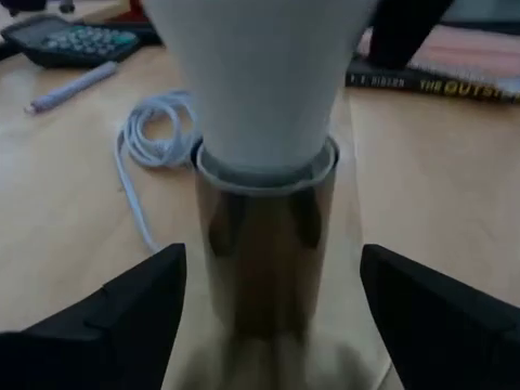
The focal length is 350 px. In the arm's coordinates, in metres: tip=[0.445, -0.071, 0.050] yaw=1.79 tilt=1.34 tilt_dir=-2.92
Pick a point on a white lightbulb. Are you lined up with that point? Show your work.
White lightbulb: at (261, 50)
Where the gripper would land, going straight down: (272, 282)
Offset right in the image ~ -0.007 m
Offset up in the image ~ -0.016 m (measured in the arm's xy plane; from this camera angle, the point appears above the landing spot)
Image right, in the arm's axes = (cos(yaw), sin(yaw)) = (cos(1.79), sin(1.79)) = (-0.217, 0.976)
Image up, in the arm's axes = (-sin(yaw), cos(yaw)) = (-0.976, -0.217)
Move = offset right * image right + offset up * image up = -0.007 * (-0.217, 0.976) + (-0.016) * (-0.976, -0.217) = (0.017, -0.003) m
New position = tip + move = (0.445, -0.071) + (0.017, -0.003) = (0.462, -0.074) m
Length of the move = sqrt(0.017**2 + (-0.003)**2) = 0.017 m
Lined up (within 0.02 m)? 0.017 < 0.02, so yes
